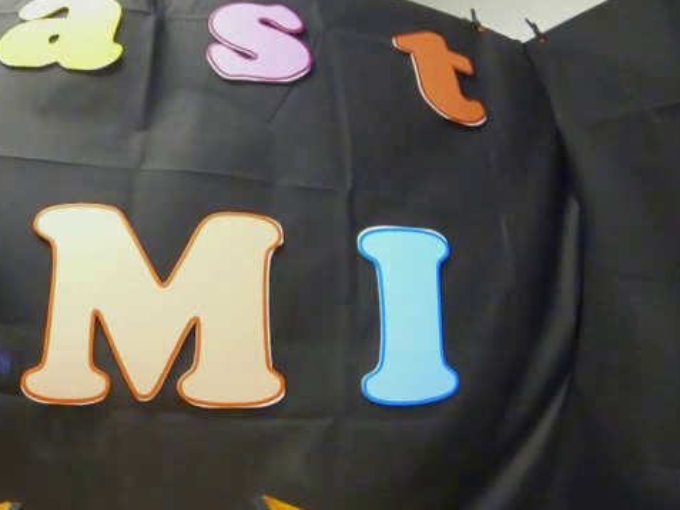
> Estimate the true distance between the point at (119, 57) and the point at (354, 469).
~89.6 centimeters.
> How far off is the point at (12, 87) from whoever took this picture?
~58.9 centimeters.
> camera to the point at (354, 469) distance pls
~67.4 centimeters.
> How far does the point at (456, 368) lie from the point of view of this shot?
~78.7 centimeters.
